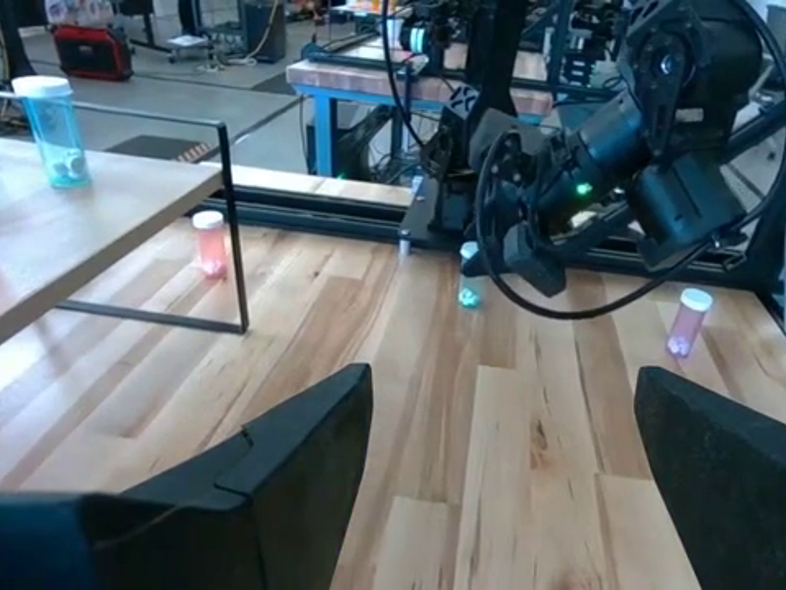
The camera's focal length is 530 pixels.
jaw alignment to the white cap at (35, 87): Left 26.2 cm / up 6.7 cm
the pink bottle at (698, 300) left or right of hand: Right
fingertip plane to the pink bottle at (698, 300): 34.8 cm
